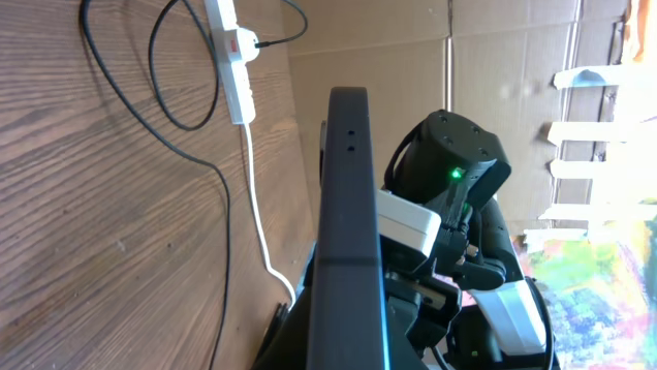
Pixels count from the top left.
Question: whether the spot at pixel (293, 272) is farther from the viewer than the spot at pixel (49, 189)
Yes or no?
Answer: Yes

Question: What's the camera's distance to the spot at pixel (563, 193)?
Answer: 38.4 in

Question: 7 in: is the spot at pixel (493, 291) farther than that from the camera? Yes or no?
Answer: Yes

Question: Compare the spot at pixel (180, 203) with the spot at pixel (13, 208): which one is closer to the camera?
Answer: The spot at pixel (13, 208)

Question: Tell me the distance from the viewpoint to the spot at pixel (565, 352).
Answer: 45.7 in

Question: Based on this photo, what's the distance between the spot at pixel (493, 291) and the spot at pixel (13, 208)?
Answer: 16.0 in

